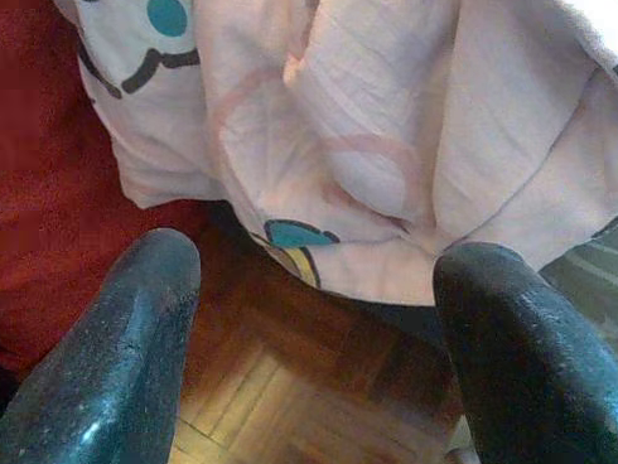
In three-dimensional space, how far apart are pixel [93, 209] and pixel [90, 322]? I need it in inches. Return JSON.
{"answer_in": 17.8}
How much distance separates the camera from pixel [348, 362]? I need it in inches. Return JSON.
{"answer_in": 22.7}
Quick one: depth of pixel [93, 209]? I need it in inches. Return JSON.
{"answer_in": 18.9}
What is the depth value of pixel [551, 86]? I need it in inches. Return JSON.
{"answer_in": 8.0}
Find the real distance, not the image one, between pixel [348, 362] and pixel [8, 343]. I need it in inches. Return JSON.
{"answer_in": 13.9}
